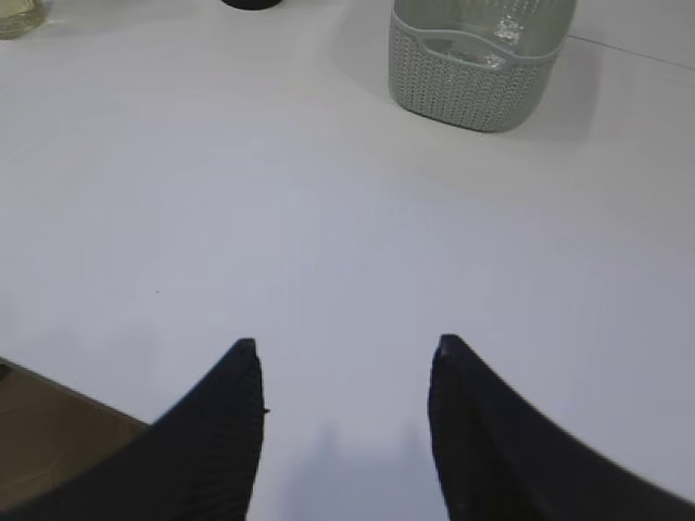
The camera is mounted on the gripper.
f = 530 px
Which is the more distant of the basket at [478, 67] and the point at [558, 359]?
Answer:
The basket at [478, 67].
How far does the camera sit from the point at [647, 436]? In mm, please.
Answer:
345 millimeters.
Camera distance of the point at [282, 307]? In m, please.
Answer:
0.383 meters.
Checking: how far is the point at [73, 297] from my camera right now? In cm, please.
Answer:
37.6 centimeters.
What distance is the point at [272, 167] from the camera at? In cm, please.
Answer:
46.4 centimeters.
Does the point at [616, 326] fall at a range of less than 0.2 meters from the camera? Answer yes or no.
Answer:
No.
